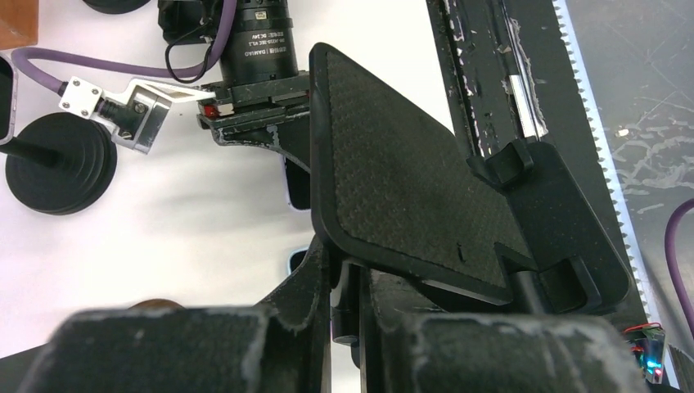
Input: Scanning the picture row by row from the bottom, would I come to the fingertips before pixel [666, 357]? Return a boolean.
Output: false
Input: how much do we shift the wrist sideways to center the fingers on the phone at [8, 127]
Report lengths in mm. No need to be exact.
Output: left 262 millimeters
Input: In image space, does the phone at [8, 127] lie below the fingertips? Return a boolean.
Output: false
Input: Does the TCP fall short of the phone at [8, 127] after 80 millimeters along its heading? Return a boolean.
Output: true
